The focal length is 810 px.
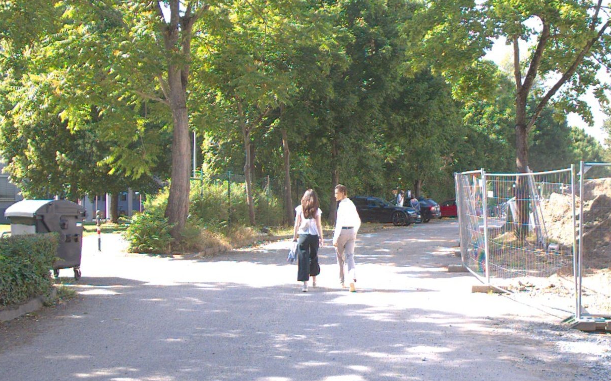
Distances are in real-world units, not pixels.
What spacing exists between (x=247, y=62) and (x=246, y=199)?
9.19 m

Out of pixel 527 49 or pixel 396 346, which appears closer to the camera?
pixel 396 346

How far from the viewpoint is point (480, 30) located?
2087 centimetres

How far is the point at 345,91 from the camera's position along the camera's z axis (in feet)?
103

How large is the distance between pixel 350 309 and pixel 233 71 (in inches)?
505

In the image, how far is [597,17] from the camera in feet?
65.2

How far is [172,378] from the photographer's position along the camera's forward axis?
23.2 ft

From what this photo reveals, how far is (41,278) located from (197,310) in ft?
7.88

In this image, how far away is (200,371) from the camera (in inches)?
289

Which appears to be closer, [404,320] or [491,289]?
[404,320]

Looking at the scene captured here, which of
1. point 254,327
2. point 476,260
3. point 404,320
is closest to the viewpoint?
point 254,327

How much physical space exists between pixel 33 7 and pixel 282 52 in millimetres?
14908

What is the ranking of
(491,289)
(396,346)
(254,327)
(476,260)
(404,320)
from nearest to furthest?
1. (396,346)
2. (254,327)
3. (404,320)
4. (491,289)
5. (476,260)

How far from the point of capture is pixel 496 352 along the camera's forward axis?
8.39 m

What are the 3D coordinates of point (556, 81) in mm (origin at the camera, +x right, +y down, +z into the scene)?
(6500, -2688, 20866)

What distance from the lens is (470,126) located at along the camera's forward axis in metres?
68.2

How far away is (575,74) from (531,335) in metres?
15.6

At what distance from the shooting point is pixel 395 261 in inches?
758

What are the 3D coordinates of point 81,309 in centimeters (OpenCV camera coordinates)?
(-307, 156, 1131)

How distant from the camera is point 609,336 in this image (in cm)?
957

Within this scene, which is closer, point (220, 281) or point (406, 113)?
point (220, 281)

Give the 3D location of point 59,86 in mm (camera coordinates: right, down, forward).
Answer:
(-6041, -2428, 20370)

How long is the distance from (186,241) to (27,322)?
10843mm
